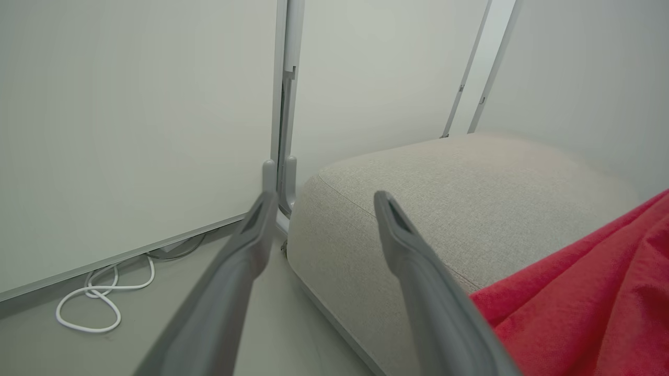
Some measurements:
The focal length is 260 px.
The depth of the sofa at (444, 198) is 409 mm.
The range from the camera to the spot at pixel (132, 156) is 505 mm.
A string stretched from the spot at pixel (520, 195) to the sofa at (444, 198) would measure 155 mm.
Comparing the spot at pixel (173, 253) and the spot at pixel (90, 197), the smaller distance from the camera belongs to the spot at pixel (90, 197).
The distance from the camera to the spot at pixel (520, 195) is 443 mm.
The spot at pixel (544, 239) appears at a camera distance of 342 mm.
